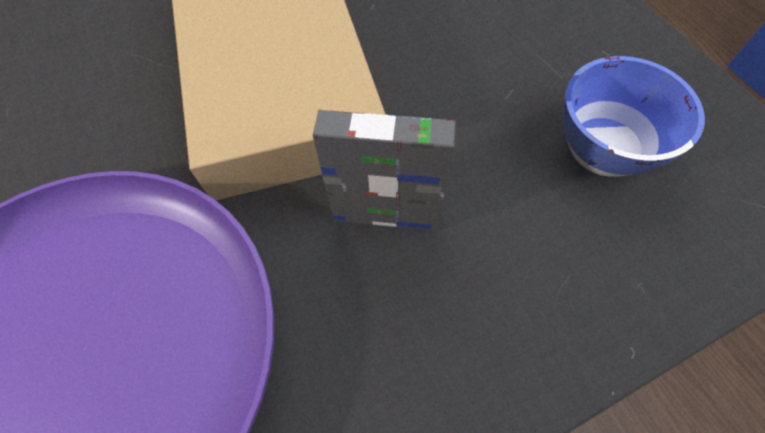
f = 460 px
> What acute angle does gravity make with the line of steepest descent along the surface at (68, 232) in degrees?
90 deg.
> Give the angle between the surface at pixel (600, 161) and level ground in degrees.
72 deg.
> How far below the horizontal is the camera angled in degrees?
63 deg.
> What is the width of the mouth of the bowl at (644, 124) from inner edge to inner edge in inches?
3.4 in.
